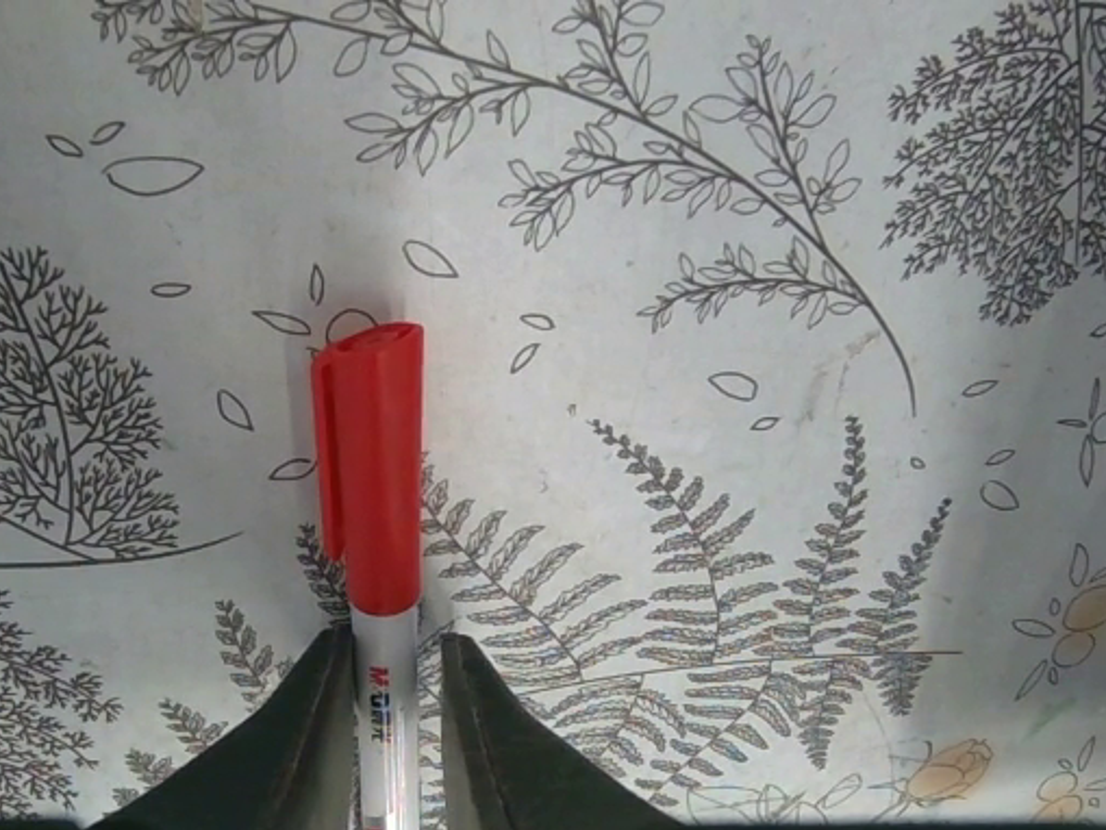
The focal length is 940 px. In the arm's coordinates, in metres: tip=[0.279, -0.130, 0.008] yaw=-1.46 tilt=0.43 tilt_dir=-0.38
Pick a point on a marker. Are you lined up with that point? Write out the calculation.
Marker: at (368, 368)
Where the gripper would land: (401, 649)
Offset right in the image ≈ -0.006 m
Offset up in the image ≈ 0.049 m
Image right, in the arm's axes = (cos(yaw), sin(yaw)) = (cos(-1.46), sin(-1.46)) = (0.111, -0.994)
Image up, in the arm's axes = (-sin(yaw), cos(yaw)) = (0.994, 0.111)
Move = offset right · image right + offset up · image up = -0.006 · (0.111, -0.994) + 0.049 · (0.994, 0.111) = (0.048, 0.011) m
New position = tip + move = (0.279, -0.130) + (0.048, 0.011) = (0.327, -0.119) m
Distance to move = √(0.048² + 0.011²) = 0.049 m
Lined up (within 0.02 m)? 0.049 ≥ 0.02, so no
